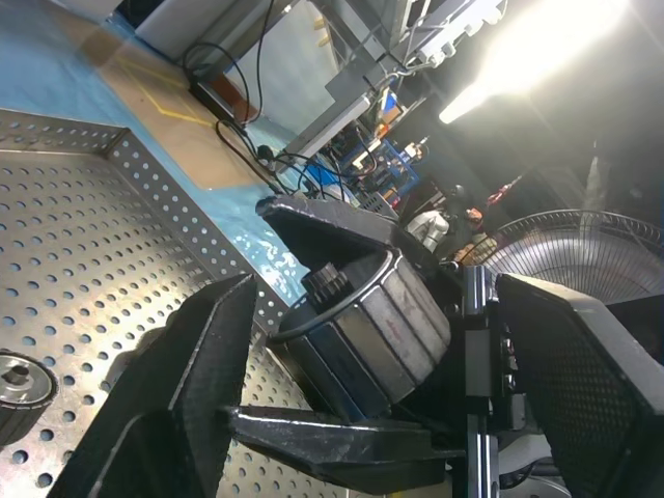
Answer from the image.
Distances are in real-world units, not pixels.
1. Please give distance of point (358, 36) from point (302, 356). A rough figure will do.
~1.07 metres
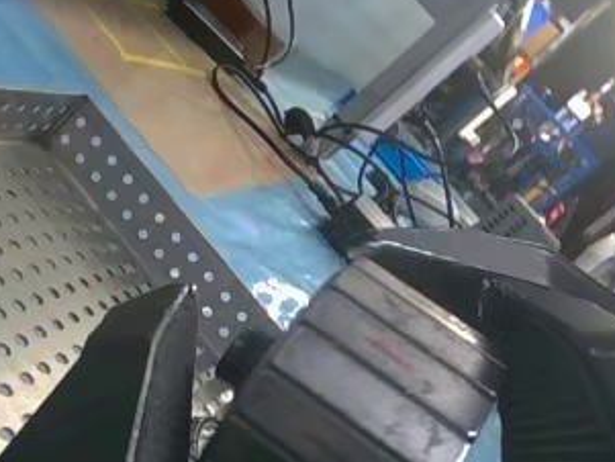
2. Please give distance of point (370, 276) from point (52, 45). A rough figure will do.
~0.52 metres
